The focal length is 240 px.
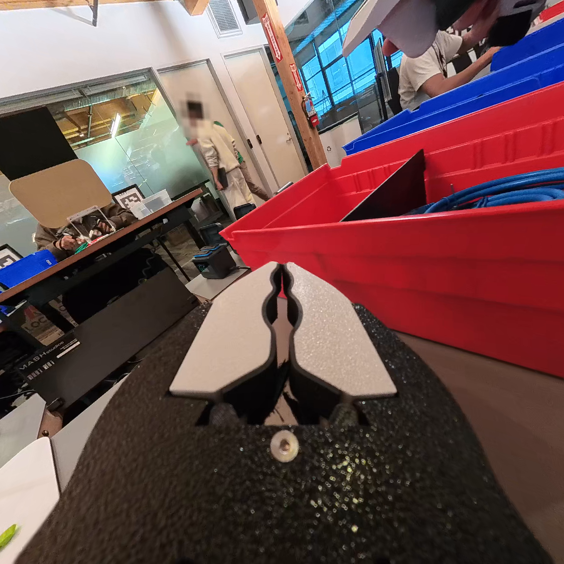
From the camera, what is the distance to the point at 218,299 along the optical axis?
0.317 ft

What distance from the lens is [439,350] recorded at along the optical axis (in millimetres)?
159

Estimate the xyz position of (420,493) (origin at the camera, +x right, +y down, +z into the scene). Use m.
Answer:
(0.025, 0.039, 0.043)

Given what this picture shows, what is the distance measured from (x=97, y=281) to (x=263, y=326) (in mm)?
1873

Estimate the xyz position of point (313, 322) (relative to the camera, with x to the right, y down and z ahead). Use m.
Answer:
(0.012, 0.015, 0.087)

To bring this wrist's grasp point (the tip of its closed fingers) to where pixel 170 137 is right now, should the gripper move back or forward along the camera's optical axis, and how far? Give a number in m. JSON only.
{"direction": "forward", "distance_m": 3.373}

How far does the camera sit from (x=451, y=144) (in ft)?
0.81

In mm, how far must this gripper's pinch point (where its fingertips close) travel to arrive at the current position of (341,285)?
66

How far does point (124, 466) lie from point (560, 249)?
5.60 inches

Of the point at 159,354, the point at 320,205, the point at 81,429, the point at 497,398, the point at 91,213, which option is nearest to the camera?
the point at 159,354

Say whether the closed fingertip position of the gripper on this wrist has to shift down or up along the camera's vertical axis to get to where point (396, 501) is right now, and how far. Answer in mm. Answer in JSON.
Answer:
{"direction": "down", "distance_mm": 49}

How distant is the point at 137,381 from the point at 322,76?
6031 mm

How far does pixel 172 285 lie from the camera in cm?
44.7

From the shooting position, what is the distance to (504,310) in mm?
112

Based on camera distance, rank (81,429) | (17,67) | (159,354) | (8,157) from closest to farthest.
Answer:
(159,354), (81,429), (8,157), (17,67)

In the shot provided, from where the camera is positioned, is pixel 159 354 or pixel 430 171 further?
pixel 430 171

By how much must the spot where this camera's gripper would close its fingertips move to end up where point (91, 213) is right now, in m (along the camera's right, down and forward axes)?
(-1.037, -0.361, 1.144)

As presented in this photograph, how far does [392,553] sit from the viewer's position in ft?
0.12

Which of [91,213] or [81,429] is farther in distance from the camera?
[91,213]

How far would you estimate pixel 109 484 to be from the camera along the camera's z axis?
0.149 ft

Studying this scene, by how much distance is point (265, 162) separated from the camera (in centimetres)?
450.5

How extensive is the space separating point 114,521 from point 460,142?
34.2 cm

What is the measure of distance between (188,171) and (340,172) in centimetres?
402.8

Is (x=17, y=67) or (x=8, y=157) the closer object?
(x=8, y=157)

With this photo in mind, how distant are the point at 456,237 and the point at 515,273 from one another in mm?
26

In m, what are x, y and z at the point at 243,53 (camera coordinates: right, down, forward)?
(-0.650, -3.915, 4.046)

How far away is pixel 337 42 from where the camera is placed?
4309 mm
